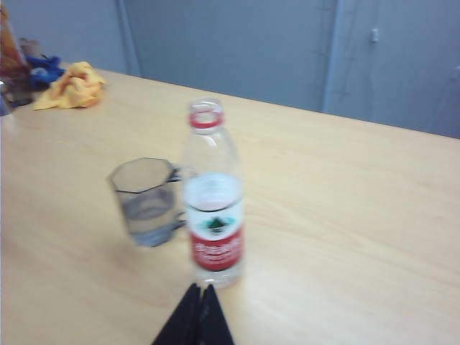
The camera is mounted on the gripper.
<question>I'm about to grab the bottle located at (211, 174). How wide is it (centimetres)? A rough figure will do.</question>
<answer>6</answer>
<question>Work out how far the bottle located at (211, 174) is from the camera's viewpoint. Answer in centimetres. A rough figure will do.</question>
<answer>31</answer>
